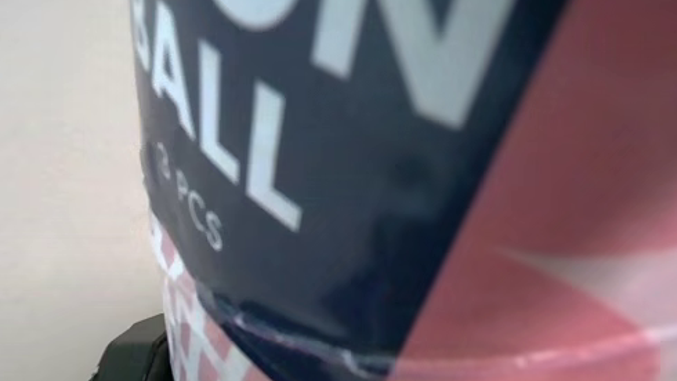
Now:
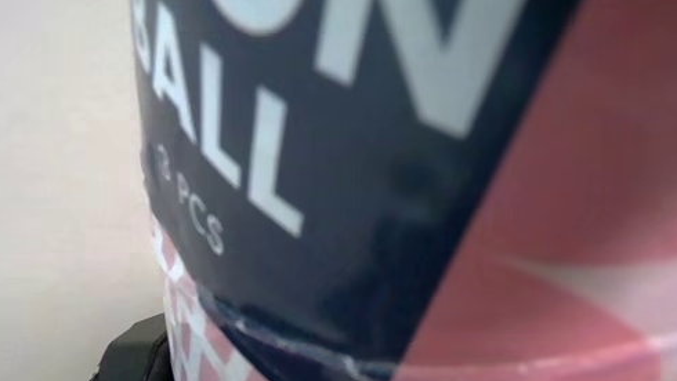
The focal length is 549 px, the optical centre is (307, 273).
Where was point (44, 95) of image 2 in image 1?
[35, 93]
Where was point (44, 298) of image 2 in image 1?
[46, 301]
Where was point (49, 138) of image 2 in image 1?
[42, 137]
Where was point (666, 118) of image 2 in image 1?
[673, 108]
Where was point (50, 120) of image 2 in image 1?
[42, 118]
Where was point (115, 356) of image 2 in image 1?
on the gripper
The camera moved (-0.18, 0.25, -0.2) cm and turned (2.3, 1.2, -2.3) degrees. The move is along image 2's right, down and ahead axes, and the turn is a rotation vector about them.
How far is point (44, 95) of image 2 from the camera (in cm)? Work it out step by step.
Same point in image 1: (35, 93)
Lens distortion: small
Corrected for the turn = (35, 93) rotated by (-2.3, -1.2, 2.3) degrees = (31, 104)
Parallax in x = 31 - 44 = -13 px
Pixels from centre = 31 - 307 = -276 px
Depth = (focal length · move right - pixels from centre · move ahead) / parallax = (549 · (-0.18) - (-276) · (-0.2)) / (-13) = (-98.82 - 55.2) / (-13) = -154.02 / (-13) = 11.8 cm
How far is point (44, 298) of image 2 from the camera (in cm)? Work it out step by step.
Same point in image 1: (46, 301)
Lens distortion: small
Corrected for the turn = (46, 301) rotated by (-2.3, -1.2, 2.3) degrees = (30, 313)
Parallax in y = 313 - 298 = 15 px
Pixels from centre = 313 - 273 = 40 px
Depth = (focal length · move down - pixels from centre · move ahead) / parallax = (549 · 0.25 - 40 · (-0.2)) / 15 = (137.25 - (-8)) / 15 = 145.25 / 15 = 9.7 cm
